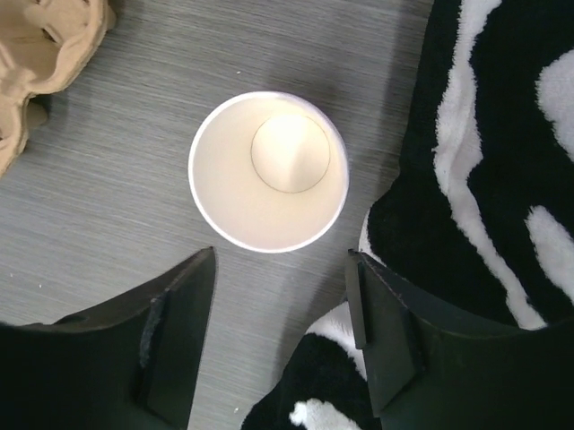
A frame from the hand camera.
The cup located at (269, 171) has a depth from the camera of 10.9in.
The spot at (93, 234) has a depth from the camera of 13.5in.
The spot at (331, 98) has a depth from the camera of 10.6in.
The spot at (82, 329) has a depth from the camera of 2.1in.
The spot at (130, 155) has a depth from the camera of 12.3in.
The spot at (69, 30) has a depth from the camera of 10.9in.
